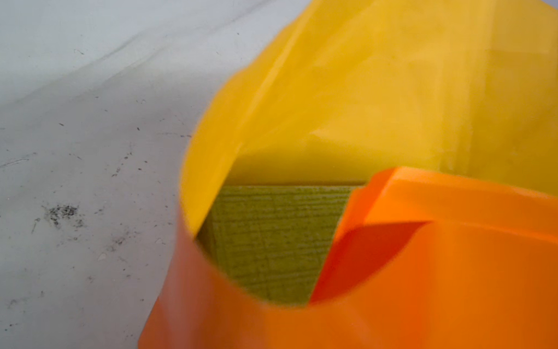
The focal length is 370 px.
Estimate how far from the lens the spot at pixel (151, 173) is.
around 25.7 cm
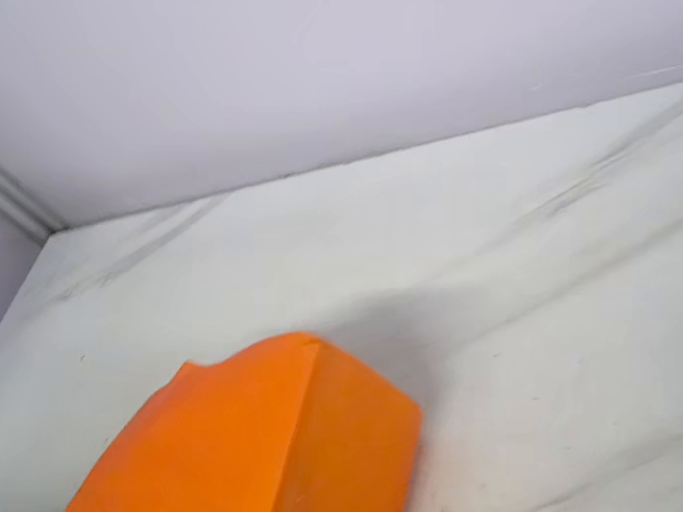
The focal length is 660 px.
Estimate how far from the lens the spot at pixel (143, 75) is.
around 53.9 cm
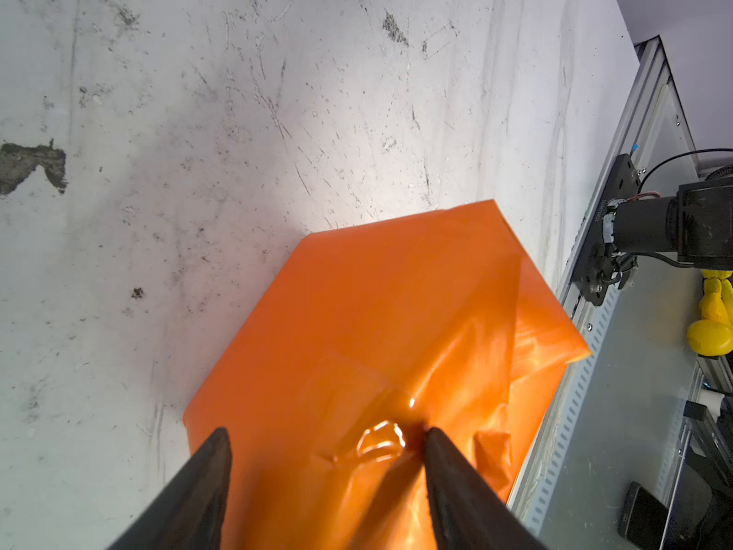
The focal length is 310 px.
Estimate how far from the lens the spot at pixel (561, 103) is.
around 39.1 cm
